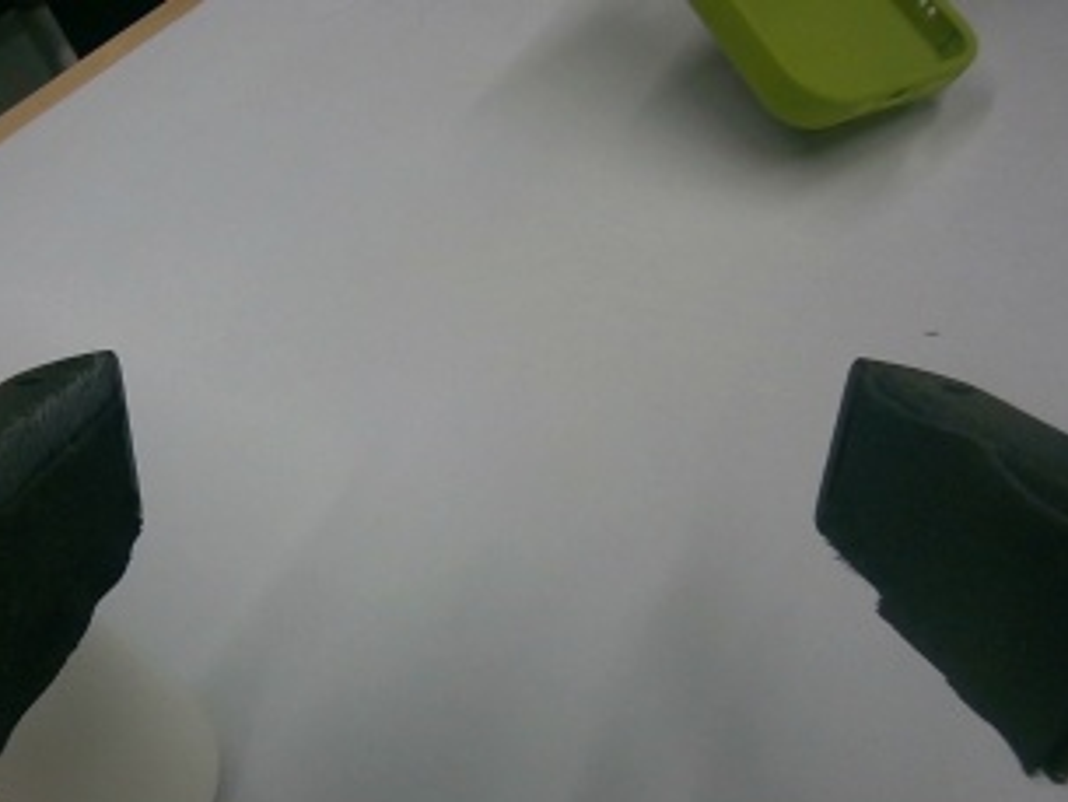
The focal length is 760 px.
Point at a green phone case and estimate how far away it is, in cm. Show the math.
Position in the image: (838, 61)
Edge pixels: (737, 64), (968, 64)
Span in the image = 968 - 737 = 231 px
Real span ≈ 7.3 cm
Depth = focal length · real span / span in the image = 760 · 7.3 / 231 = 24.0 cm
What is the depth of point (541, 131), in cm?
29.6
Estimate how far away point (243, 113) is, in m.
0.369
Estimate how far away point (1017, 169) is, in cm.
22.1
